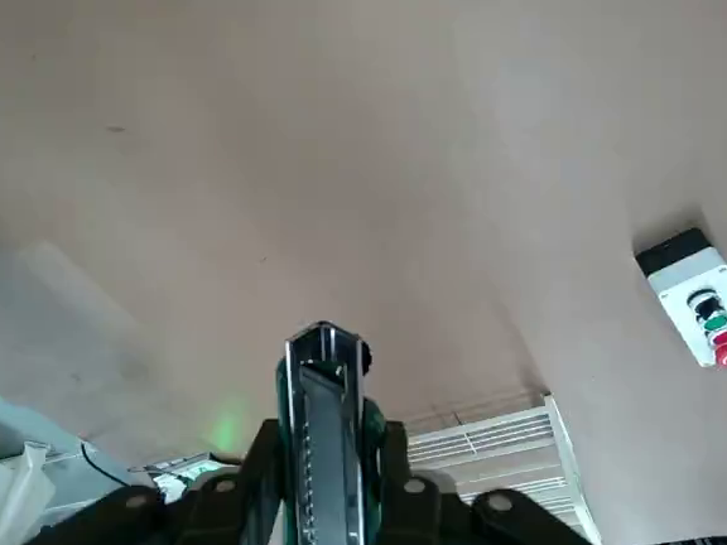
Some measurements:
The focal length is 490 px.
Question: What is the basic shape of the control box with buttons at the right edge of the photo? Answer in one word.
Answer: Rectangular

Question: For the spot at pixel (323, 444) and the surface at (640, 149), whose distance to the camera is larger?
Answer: the surface at (640, 149)

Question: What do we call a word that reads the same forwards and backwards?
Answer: A word that reads the same in both directions is called a palindrome.

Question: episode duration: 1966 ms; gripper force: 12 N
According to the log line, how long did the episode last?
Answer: 1966 ms

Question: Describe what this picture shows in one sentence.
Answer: A gripper with dark arms points out over a plain beige-grey surface, with a white slatted object near the bottom and a button box at the right.

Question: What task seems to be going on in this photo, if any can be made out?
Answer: No clear task; gripper holding nothing

